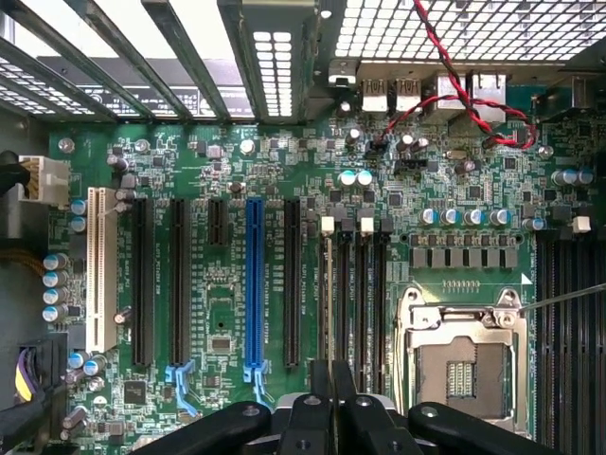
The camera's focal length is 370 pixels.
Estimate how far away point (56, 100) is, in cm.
17.7
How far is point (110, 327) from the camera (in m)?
0.198
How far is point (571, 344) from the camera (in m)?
0.212
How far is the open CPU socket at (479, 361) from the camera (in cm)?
21.7
